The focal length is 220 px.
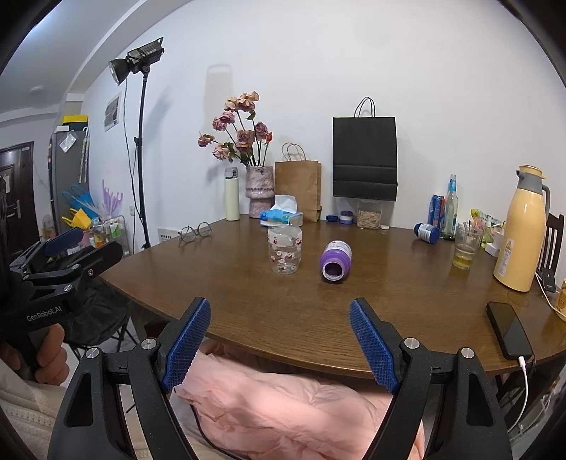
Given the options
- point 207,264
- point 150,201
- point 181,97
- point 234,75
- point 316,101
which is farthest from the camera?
point 150,201

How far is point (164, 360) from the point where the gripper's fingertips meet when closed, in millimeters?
80

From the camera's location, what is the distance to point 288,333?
0.285m

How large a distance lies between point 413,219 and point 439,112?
527 mm

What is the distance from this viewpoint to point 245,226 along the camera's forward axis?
2.839 ft

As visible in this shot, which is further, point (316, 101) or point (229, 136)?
point (229, 136)

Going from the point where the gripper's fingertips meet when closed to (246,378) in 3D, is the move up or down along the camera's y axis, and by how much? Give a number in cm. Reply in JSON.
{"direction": "down", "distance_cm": 14.9}

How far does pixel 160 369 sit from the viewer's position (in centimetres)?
6.0

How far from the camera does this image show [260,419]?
18.6cm

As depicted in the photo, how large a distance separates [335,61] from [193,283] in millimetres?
1078

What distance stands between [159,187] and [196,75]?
2.701 ft

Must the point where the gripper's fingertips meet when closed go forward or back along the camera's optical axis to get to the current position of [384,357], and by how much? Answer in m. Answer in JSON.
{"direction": "back", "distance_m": 0.060}

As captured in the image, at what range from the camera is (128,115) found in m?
1.308

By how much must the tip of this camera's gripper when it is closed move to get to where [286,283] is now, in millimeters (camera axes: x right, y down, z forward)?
(12, 51, 294)

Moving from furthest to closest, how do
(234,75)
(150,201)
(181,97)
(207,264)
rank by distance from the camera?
(150,201) → (181,97) → (234,75) → (207,264)

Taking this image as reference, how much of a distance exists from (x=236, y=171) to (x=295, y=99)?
45.1 centimetres

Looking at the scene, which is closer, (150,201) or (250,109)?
(250,109)

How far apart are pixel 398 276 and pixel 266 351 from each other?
0.345 meters

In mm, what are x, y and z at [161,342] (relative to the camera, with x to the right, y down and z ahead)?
(-48, 42, 72)

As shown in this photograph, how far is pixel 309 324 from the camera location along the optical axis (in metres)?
0.303

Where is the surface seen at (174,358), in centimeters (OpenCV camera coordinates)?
(-3.9, 4.5, 6.6)

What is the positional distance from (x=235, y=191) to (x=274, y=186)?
7.33 inches

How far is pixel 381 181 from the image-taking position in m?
0.733

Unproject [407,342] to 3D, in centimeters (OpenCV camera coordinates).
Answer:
(5.2, 4.2, 7.0)

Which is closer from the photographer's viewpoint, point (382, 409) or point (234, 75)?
point (382, 409)

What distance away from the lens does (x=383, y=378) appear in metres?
0.066

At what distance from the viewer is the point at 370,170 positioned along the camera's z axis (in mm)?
742
